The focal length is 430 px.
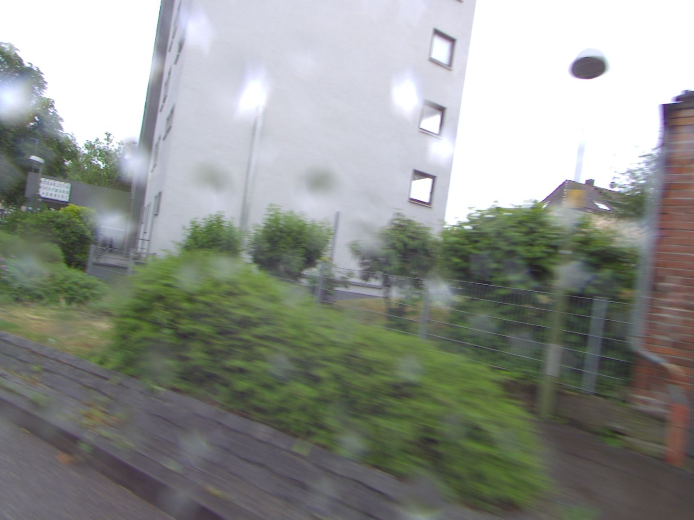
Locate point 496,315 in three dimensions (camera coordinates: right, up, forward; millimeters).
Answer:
(2065, -740, 5969)

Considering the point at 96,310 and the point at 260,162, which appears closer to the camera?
the point at 96,310

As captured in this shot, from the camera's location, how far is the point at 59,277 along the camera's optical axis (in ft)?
23.7

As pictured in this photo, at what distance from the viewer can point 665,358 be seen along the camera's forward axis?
4410mm

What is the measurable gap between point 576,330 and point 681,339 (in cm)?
140

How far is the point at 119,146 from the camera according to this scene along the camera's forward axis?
5412cm

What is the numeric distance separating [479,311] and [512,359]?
0.84 metres

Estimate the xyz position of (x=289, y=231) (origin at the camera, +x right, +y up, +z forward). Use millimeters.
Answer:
(-1304, 614, 9583)

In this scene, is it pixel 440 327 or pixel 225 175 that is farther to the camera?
pixel 225 175

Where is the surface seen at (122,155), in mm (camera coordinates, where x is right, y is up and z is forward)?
(-26797, 12029, 50666)

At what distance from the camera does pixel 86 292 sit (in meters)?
7.40

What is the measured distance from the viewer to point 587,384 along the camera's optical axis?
4.97 m

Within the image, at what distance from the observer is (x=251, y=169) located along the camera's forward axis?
1384 cm

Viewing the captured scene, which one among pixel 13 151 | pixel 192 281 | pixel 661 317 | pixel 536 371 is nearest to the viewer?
pixel 192 281

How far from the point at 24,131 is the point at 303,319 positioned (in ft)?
151

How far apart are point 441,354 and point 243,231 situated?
23.2ft

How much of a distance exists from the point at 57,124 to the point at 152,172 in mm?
24676

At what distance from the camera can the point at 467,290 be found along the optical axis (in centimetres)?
684

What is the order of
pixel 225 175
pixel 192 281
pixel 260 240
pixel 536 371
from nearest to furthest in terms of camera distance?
pixel 192 281, pixel 536 371, pixel 260 240, pixel 225 175

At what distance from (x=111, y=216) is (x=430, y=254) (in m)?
27.2

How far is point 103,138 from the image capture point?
2097 inches

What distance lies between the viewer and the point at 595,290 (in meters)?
5.43

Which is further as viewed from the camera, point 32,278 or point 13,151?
point 13,151
